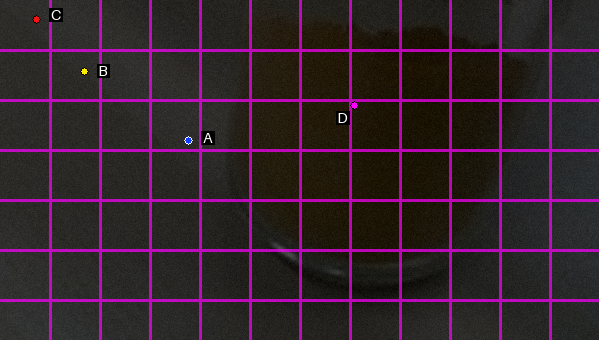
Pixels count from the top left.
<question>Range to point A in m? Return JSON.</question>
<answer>{"result_m": 0.200}</answer>
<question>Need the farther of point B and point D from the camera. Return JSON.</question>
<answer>{"result": "point B"}</answer>
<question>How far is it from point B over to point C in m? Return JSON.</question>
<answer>{"result_m": 0.030}</answer>
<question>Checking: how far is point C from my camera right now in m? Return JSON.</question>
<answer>{"result_m": 0.229}</answer>
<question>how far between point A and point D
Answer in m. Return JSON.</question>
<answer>{"result_m": 0.072}</answer>
